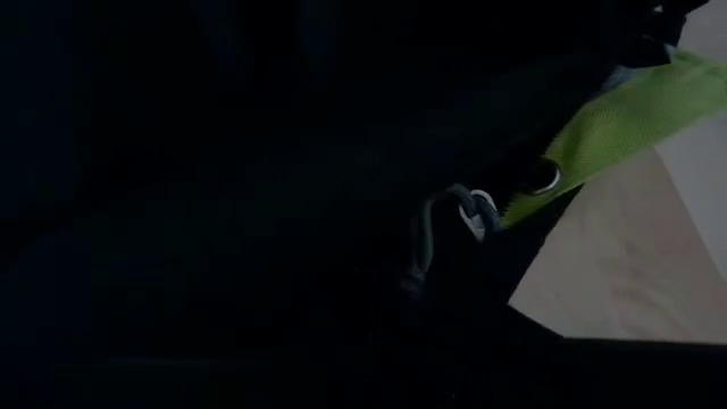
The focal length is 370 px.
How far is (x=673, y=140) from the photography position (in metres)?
0.173

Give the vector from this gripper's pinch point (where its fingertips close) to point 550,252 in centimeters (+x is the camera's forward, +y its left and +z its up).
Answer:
(3.8, -6.4, 0.1)

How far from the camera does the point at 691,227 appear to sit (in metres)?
0.156

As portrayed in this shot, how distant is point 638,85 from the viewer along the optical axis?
0.525 feet

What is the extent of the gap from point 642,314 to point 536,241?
4.7cm

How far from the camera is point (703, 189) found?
0.164 meters

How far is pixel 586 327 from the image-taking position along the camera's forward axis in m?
0.137

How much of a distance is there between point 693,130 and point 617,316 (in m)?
0.107

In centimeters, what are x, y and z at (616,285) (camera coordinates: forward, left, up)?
(14.4, -9.9, -3.1)

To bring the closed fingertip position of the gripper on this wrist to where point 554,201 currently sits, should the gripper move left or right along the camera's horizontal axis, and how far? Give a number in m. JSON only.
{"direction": "right", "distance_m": 0.069}

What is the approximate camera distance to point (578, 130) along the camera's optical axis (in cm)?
15.5

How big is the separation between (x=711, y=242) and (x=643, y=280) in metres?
0.038

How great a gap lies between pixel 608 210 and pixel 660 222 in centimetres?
2.3

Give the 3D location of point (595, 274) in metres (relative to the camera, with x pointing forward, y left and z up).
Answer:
(0.146, -0.092, -0.027)

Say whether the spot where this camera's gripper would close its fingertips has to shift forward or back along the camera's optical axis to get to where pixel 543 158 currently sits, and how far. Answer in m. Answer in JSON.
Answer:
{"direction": "forward", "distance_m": 0.043}

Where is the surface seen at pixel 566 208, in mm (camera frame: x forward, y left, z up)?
(155, -85, 0)

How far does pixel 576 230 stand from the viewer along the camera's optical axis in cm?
15.3

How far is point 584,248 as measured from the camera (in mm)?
150

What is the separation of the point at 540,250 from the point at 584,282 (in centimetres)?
2.0

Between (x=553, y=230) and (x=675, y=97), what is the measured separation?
0.078m

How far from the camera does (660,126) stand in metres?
0.151

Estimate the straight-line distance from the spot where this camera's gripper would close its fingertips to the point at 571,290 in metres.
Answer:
0.078
